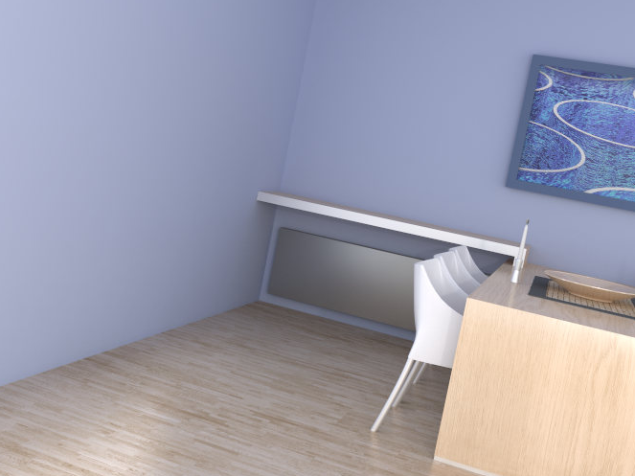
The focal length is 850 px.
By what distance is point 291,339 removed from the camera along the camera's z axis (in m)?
5.41

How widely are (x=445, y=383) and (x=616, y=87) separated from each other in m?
2.23

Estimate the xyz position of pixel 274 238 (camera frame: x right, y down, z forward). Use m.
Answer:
(-0.33, 0.01, 6.39)

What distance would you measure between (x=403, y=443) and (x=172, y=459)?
118 cm

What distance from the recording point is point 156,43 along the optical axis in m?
4.10

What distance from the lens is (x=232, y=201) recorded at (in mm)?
5502

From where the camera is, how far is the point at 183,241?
16.1 ft

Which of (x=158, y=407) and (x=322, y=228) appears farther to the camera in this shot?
(x=322, y=228)

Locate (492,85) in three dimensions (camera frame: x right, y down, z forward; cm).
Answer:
(120, -105, 589)

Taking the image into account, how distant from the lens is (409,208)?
6.09 m

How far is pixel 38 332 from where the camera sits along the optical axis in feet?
12.1

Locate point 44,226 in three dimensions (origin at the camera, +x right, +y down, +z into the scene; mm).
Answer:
(-1159, -47, 3536)

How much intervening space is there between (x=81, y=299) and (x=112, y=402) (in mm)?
606

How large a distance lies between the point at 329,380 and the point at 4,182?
2160 mm

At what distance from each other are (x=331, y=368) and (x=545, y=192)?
1962 mm

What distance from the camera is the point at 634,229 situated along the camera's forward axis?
569 centimetres

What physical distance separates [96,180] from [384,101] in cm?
280

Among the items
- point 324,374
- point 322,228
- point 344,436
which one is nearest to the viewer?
point 344,436

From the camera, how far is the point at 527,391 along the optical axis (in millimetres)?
3631

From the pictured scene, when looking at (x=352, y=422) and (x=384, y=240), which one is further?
(x=384, y=240)

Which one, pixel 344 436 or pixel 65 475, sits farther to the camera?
pixel 344 436

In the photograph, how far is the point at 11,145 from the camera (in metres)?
3.19

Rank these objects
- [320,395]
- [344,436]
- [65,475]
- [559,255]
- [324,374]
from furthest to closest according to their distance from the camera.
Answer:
[559,255]
[324,374]
[320,395]
[344,436]
[65,475]
